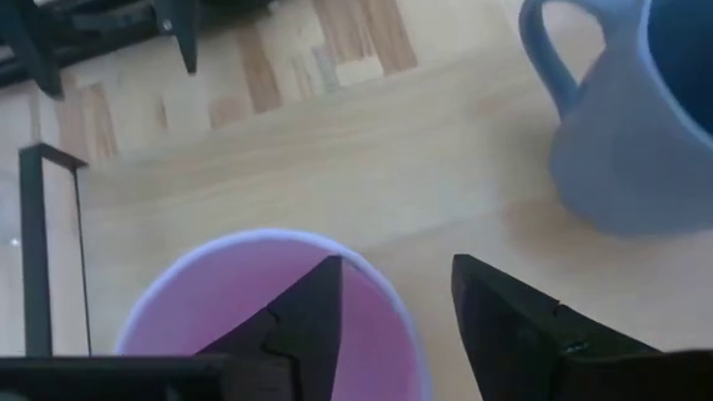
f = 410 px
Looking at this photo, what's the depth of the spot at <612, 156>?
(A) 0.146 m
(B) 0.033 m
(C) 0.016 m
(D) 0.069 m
A
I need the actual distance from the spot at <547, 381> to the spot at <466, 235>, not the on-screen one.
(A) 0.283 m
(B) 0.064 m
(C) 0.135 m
C
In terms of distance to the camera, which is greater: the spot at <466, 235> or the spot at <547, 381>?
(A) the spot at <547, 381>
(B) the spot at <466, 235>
B
